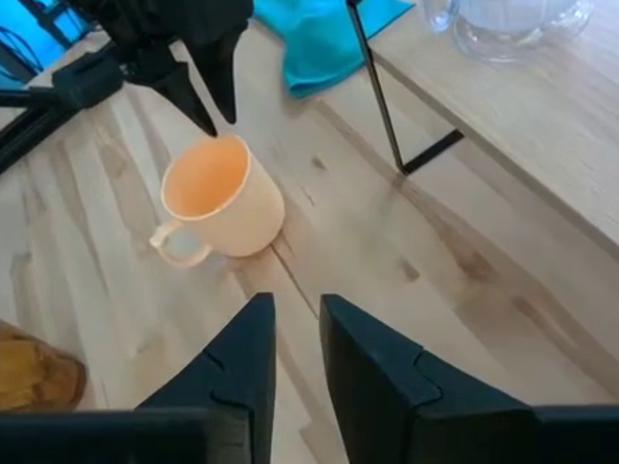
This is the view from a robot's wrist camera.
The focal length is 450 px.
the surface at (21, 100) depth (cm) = 60
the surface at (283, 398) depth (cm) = 35
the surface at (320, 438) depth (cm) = 33
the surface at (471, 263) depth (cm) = 35
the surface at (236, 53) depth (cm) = 58
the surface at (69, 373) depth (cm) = 41
